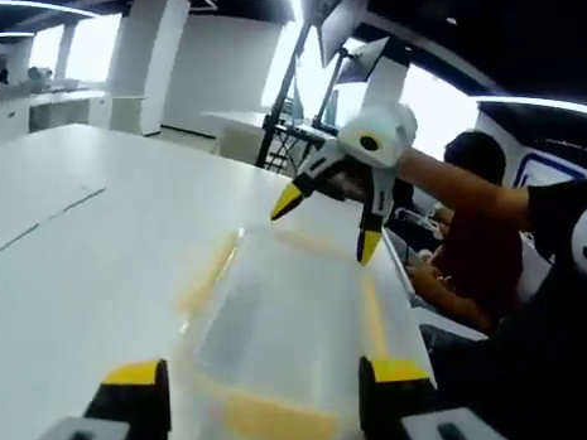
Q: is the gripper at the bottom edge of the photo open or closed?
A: it's open, with its two fingers spread wide apart.
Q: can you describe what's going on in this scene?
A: a big white table fills much of the view, with a flat, see-through item edged in yellowish strips lying on it. a white and grey gripper with yellow tips reaches in over it at the end of someone's arm, and another person in a dark red top sits on the right. behind them is a bright room with large windows, strip lights and a dark ceiling.
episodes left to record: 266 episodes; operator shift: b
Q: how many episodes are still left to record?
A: there are 266 episodes left to record.
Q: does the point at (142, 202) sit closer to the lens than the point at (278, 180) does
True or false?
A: true
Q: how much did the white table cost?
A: can't tell from a photo.
